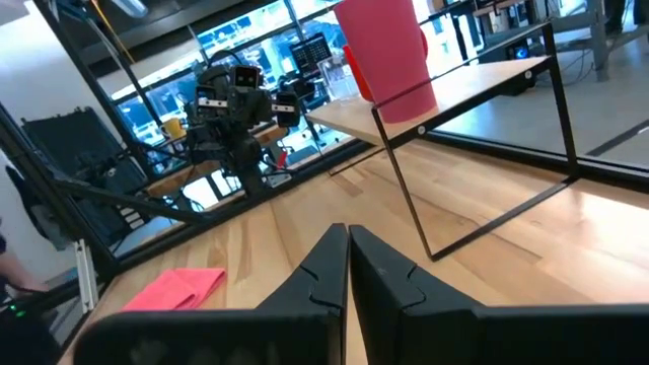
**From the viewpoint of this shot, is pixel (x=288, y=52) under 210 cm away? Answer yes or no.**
no

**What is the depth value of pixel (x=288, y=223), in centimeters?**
I'd estimate 60.0 cm.

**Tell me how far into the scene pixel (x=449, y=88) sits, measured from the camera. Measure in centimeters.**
Depth: 37.3 cm.

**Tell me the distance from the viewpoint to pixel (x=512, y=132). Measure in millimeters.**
Approximately 2563 mm.

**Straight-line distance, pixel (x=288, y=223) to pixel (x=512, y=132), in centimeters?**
That's roughly 253.7 cm.

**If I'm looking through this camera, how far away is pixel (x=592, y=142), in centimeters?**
Its depth is about 199.0 cm.

